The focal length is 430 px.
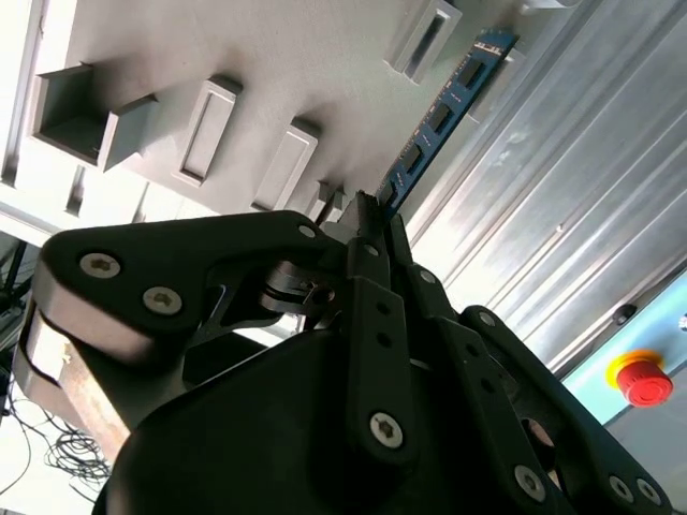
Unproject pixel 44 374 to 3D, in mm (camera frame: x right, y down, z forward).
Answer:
(-58, 23, 81)

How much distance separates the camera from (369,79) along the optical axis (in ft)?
0.726

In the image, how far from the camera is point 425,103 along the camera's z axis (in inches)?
8.94

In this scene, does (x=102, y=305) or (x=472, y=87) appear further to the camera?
(x=472, y=87)

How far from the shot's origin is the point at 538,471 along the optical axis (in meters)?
0.071

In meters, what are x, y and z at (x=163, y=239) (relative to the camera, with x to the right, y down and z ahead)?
(-0.037, -0.003, 0.089)

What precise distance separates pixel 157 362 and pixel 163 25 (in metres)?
0.199

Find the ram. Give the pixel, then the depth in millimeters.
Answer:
[440,113], 147 millimeters

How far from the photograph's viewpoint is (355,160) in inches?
9.59

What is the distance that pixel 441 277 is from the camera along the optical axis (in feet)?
0.954

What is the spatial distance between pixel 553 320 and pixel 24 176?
14.37 inches

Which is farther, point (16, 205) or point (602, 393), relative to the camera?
point (602, 393)

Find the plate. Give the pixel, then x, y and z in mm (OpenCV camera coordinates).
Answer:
[269, 64], at (-37, -98, 218)

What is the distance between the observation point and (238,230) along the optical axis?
0.341 feet

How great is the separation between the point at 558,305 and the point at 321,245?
24.4cm

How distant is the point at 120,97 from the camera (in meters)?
0.228

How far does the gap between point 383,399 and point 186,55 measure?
0.211 meters

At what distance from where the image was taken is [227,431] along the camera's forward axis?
0.062 m

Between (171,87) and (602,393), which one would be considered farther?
(602,393)

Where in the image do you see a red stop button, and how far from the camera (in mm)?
(643, 380), 265 mm
